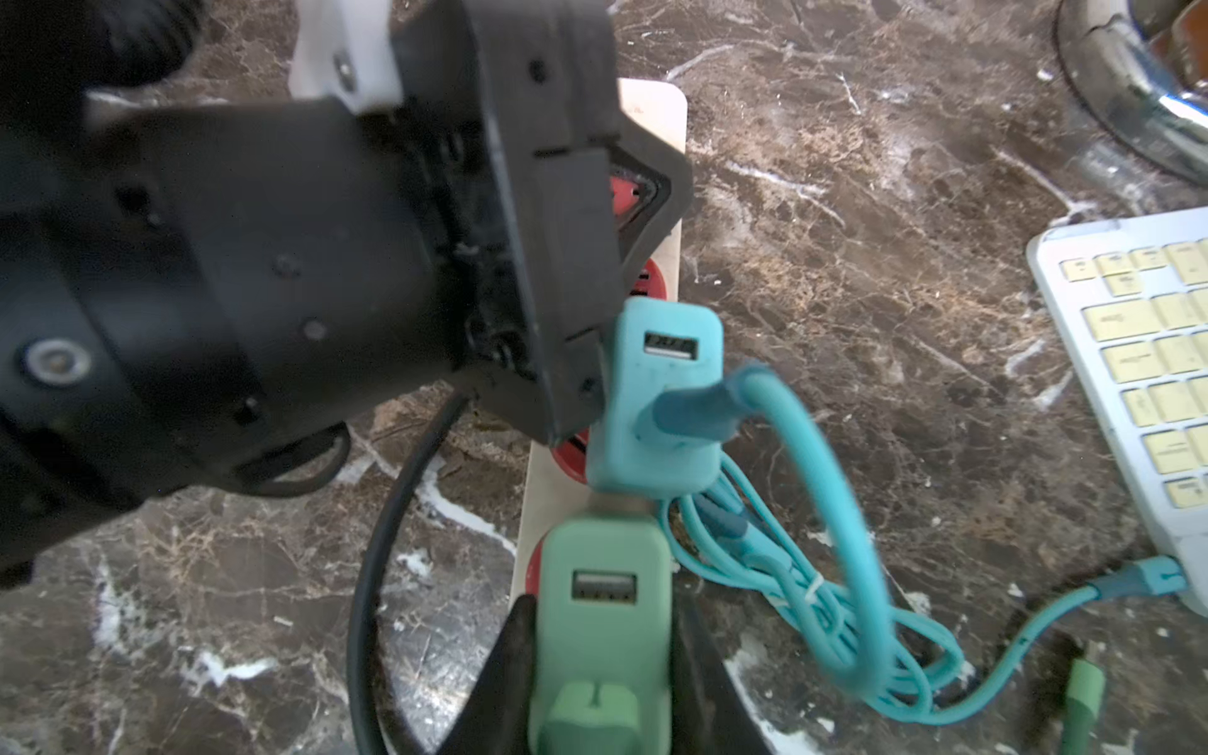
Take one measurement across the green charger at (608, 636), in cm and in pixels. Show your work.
True size ≈ 2.5 cm
Edge pixels: (534, 636), (670, 636)
Size in the image = 670 − 534 = 136 px
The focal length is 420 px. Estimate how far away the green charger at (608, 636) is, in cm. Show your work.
Distance = focal length × true size / size in the image = 420 × 2.5 / 136 = 7.7 cm
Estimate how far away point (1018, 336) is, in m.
0.180
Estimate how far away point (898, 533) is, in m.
0.160
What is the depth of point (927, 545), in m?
0.159
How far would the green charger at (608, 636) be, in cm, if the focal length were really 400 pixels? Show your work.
Distance = focal length × true size / size in the image = 400 × 2.5 / 136 = 7.4 cm
